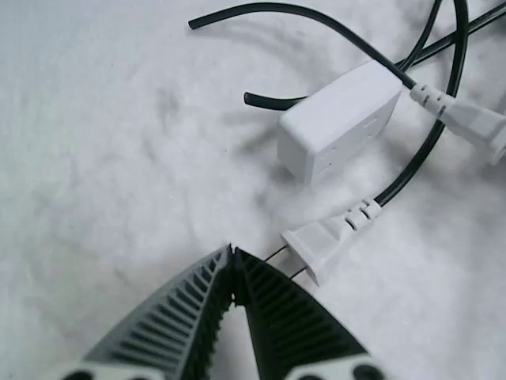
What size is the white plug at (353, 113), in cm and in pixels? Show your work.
Real size: about 4.7 cm
Opposite edges: (280, 160), (401, 83)
Size in the image = sqrt((401 - 280)^2 + (160 - 83)^2) = 143 px
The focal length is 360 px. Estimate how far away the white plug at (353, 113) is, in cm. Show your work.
Depth = focal length * real size / size in the image = 360 * 4.7 / 143 = 11.8 cm
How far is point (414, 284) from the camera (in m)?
0.124
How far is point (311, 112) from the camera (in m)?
0.111
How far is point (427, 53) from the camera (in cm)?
13.9
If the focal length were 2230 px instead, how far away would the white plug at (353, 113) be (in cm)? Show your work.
Depth = focal length * real size / size in the image = 2230 * 4.7 / 143 = 73.3 cm
